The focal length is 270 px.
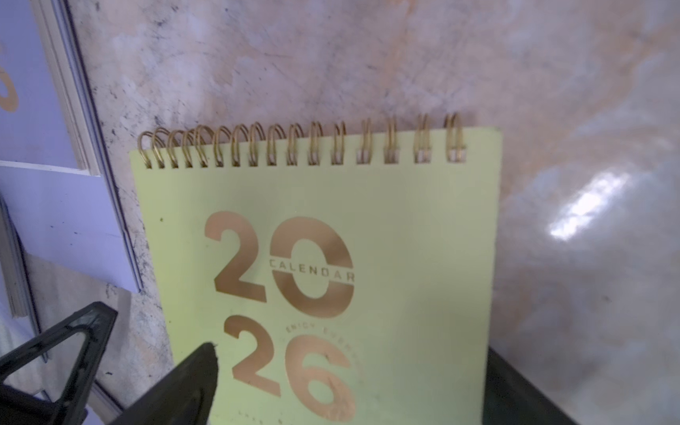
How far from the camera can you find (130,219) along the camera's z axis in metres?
0.161

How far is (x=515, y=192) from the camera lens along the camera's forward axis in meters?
0.076

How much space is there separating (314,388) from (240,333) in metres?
0.039

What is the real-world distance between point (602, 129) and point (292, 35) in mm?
93

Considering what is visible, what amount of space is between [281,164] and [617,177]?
0.308 ft

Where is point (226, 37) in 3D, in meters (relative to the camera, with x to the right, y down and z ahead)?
(-0.042, -0.062, 0.101)

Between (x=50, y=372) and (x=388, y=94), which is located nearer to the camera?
(x=388, y=94)

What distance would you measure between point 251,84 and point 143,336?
0.193 m

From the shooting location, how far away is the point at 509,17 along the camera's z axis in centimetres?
6.6

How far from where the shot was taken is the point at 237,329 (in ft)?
0.389

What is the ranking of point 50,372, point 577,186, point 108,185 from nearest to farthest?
point 577,186, point 108,185, point 50,372

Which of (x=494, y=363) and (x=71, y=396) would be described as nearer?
(x=494, y=363)

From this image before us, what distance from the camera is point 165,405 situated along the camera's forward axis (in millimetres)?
71

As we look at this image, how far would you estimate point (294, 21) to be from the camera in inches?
3.50

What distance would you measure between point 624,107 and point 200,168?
0.130 metres

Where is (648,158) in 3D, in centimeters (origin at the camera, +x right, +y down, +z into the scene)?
(7.5, -1.2, 6.3)

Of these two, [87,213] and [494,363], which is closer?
[494,363]

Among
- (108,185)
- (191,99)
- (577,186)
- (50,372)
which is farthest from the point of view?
(50,372)

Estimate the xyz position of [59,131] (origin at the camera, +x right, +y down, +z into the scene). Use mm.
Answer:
(-144, -38, 139)

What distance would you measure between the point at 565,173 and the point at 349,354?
0.085 meters

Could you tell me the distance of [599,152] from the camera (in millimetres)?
66

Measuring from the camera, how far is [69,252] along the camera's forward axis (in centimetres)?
19.8

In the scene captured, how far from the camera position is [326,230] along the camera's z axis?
0.286 ft
